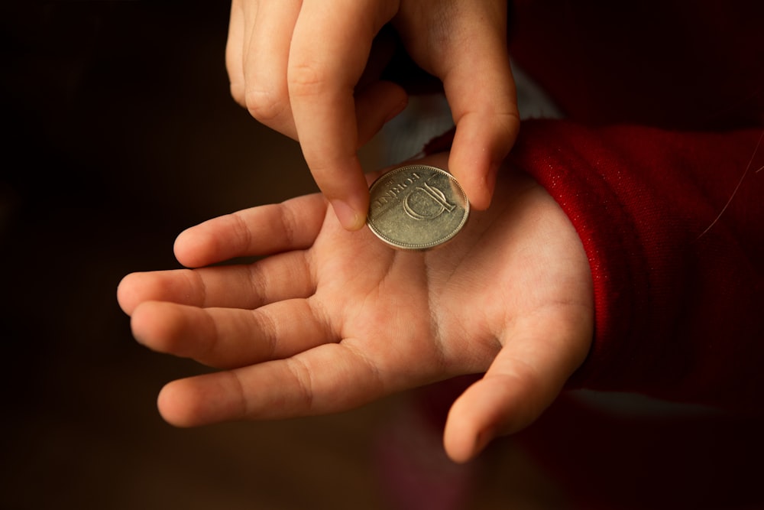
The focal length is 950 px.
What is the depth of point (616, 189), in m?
0.225
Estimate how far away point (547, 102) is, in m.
0.302
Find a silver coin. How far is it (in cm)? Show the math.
Position in the image: (417, 207)
Edge pixels: (369, 210), (469, 204)
Apparent span = sqrt((469 - 369)^2 + (210 - 204)^2) = 100 px
Real span ≈ 2.5 cm
Distance from the camera = focal length * real span / apparent span = 950 * 2.5 / 100 = 23.8 cm
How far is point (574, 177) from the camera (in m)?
0.226
